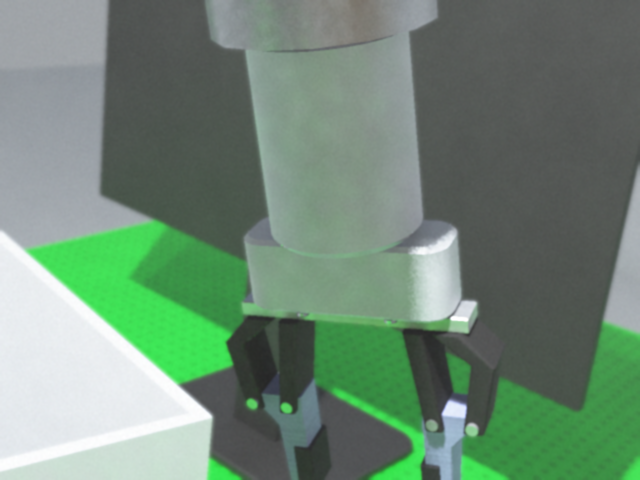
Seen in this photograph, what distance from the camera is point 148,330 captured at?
108.3 cm

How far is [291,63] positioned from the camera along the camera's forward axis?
0.30 meters

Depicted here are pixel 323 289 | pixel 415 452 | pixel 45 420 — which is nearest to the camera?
pixel 323 289

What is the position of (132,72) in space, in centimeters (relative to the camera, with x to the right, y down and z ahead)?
(-18.6, -16.6, 96.2)

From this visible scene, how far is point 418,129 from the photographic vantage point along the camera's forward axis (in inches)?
29.07

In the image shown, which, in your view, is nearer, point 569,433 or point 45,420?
point 45,420

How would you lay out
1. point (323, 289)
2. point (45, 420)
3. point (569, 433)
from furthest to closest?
point (569, 433)
point (45, 420)
point (323, 289)

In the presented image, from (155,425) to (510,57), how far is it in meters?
0.37

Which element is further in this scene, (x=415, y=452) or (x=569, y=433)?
(x=569, y=433)

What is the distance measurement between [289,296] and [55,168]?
3662mm

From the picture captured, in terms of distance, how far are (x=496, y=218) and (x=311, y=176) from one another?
41.1 cm

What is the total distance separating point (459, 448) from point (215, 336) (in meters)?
0.73

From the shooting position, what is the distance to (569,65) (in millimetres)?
646

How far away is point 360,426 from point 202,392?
0.515ft

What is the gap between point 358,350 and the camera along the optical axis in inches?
43.17

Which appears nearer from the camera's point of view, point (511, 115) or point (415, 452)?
point (511, 115)

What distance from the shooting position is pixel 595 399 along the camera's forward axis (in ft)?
3.44

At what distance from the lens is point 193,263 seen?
4.251ft

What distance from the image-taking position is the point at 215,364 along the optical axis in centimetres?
102.3

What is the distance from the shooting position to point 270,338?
850mm

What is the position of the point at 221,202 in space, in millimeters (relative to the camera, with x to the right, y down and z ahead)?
(-92, -35, 905)

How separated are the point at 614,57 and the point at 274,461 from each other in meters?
0.44

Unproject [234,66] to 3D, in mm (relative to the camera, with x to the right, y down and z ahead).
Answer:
(-76, -154, 863)
